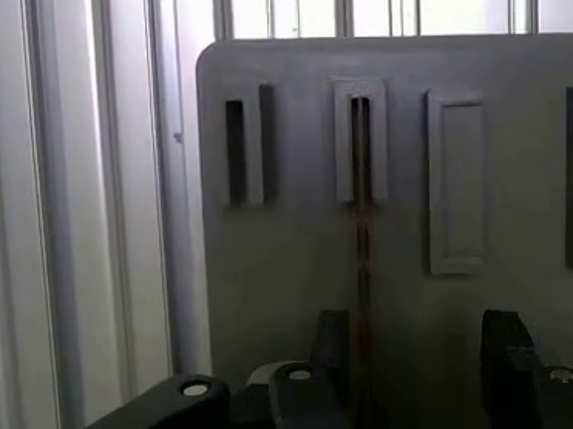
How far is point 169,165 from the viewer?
8.28 inches

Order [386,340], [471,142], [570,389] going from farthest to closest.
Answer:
1. [386,340]
2. [471,142]
3. [570,389]

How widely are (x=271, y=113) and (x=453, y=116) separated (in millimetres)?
57

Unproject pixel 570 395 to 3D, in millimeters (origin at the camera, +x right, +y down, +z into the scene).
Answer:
(47, 30, 98)

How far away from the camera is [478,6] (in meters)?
0.188

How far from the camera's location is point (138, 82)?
20.6 cm

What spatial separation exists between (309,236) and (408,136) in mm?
45

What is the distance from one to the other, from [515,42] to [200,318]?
13.9cm

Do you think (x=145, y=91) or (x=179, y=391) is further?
(x=145, y=91)

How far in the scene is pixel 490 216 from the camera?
0.192m

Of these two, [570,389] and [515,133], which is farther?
[515,133]

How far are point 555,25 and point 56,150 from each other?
171mm

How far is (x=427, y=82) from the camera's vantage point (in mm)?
185

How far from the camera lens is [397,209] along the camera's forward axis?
0.637 ft

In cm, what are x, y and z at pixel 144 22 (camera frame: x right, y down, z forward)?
(-4.6, -6.3, 20.2)

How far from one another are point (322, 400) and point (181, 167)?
12.3 centimetres

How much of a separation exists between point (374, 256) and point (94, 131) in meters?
0.101

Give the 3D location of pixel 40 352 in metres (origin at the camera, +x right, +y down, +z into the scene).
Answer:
(-0.083, 0.047, 0.226)

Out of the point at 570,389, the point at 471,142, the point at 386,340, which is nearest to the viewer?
the point at 570,389

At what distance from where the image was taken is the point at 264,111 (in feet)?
0.627

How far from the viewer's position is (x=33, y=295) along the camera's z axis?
223 mm

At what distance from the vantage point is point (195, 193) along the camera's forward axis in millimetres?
210

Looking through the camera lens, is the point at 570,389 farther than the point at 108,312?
No
